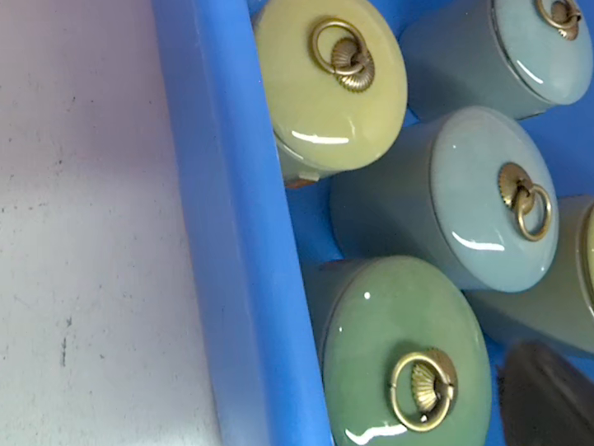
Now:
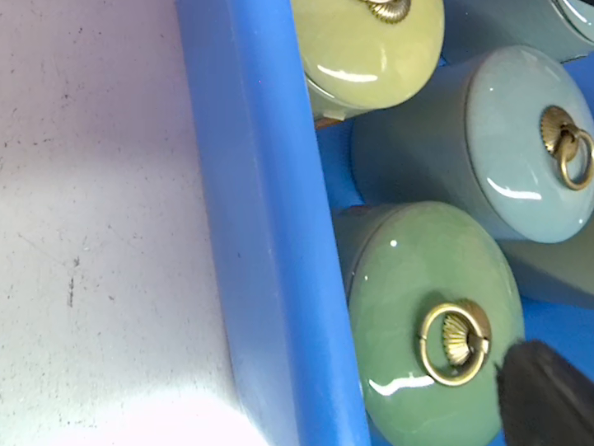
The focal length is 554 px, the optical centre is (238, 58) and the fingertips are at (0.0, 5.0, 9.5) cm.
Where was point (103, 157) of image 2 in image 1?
[94, 219]
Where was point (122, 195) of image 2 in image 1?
[112, 256]
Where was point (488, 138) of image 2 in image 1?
[451, 194]
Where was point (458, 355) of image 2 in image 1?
[426, 402]
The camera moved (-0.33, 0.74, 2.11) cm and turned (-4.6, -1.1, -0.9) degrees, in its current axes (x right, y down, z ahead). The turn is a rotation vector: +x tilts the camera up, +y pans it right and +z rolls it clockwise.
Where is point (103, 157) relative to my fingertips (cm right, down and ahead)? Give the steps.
Match in image 1: (94, 219)
Lens distortion: small, but non-square pixels can throw off triangulation
Depth: about 24.5 cm
Right of the camera: about -6.0 cm
Down from the camera: about 4.1 cm
From the fingertips = (right, down, depth) - fingertips = (-6.0, 4.1, 24.5) - (0.0, 5.0, 9.5) = (-6.0, -0.9, 15.0) cm
If I closed now, would that point be between the fingertips? no
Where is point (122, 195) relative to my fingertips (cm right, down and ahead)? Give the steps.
Match in image 1: (112, 256)
Lens distortion: small, but non-square pixels can throw off triangulation
Depth: about 24.5 cm
Right of the camera: about -5.1 cm
Down from the camera: about 5.7 cm
From the fingertips = (right, down, depth) - fingertips = (-5.1, 5.7, 24.5) - (0.0, 5.0, 9.5) = (-5.1, 0.7, 15.0) cm
If I closed now, would that point be between the fingertips? no
